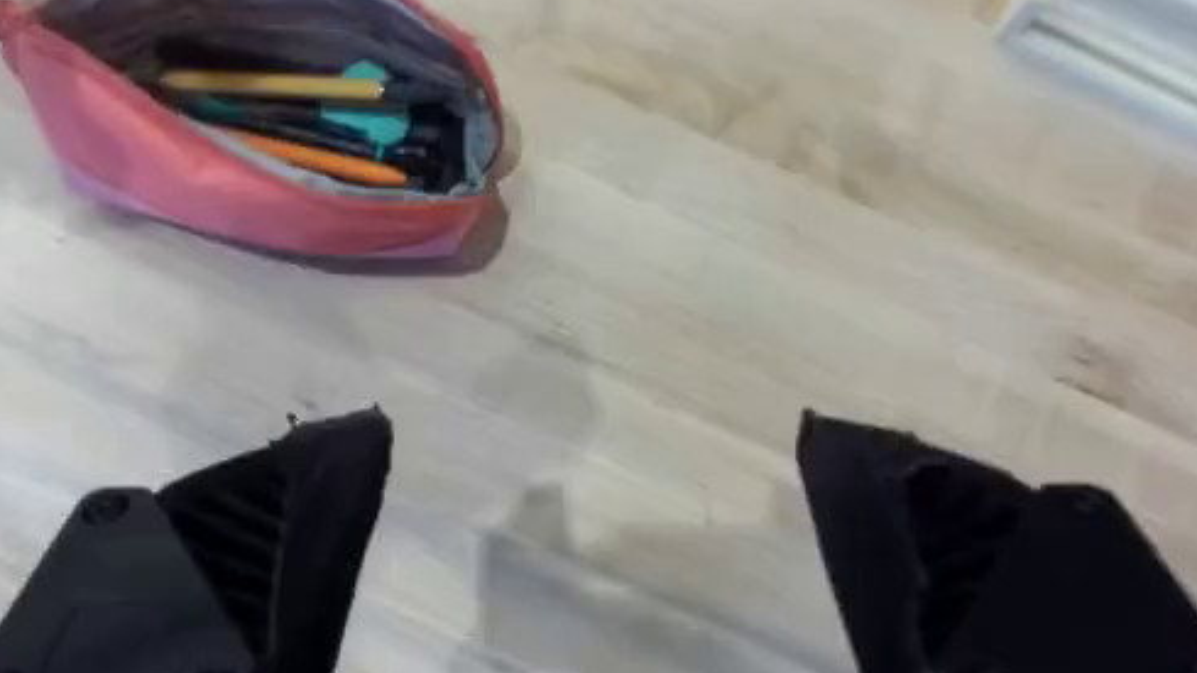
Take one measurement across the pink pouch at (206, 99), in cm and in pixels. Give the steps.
Actual size ≈ 20.8 cm
Edge pixels: (30, 99), (498, 99)
Apparent size = 498 − 30 = 468 px
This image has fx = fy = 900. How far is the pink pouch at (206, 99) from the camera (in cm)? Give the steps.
Distance = focal length × actual size ÷ apparent size = 900 × 20.8 ÷ 468 = 40.0 cm
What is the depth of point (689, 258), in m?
0.455
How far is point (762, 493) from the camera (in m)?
0.437
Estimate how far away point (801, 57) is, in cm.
47.5
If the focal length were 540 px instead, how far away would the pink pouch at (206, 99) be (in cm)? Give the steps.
Distance = focal length × actual size ÷ apparent size = 540 × 20.8 ÷ 468 = 24.0 cm
